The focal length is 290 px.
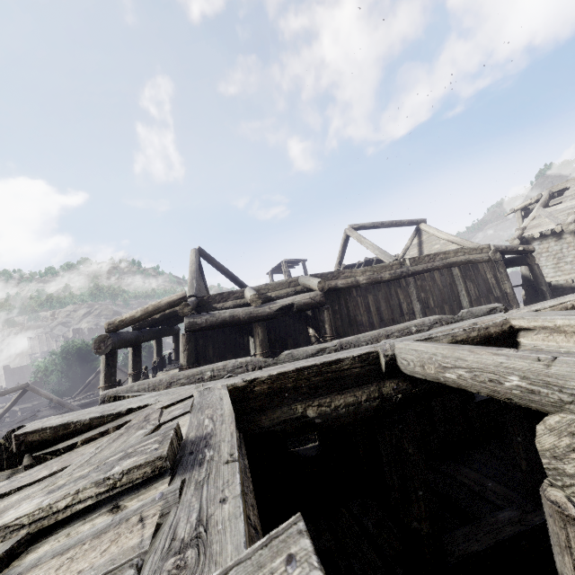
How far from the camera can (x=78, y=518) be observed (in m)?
1.46

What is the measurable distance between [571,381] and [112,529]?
2736 millimetres

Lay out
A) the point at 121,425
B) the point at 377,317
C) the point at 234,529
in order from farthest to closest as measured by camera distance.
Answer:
1. the point at 377,317
2. the point at 121,425
3. the point at 234,529

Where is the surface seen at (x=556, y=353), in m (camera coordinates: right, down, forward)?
(1.98, 0.49, 2.12)

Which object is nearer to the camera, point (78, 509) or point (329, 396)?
point (78, 509)

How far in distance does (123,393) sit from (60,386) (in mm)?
46208

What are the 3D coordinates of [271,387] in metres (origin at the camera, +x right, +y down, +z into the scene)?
(-0.19, 1.21, 3.46)

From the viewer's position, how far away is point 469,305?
1290 centimetres

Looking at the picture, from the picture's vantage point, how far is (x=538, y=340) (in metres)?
3.91

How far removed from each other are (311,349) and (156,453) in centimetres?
438

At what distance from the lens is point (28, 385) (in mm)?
23250

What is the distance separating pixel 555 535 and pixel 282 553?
98.5 inches

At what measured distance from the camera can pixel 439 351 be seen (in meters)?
3.06

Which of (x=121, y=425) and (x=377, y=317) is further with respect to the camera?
(x=377, y=317)

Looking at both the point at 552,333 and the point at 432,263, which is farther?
the point at 432,263

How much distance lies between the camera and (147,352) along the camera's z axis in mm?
49438

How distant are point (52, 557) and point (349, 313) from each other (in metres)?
11.4

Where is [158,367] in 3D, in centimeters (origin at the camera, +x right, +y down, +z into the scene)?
(-658, 406, 1467)

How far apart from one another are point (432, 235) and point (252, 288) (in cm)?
1235

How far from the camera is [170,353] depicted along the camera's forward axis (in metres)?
17.7

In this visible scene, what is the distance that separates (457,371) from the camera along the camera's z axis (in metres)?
2.78

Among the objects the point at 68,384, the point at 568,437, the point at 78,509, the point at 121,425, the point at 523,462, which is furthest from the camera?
the point at 68,384

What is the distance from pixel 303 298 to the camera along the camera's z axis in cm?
946
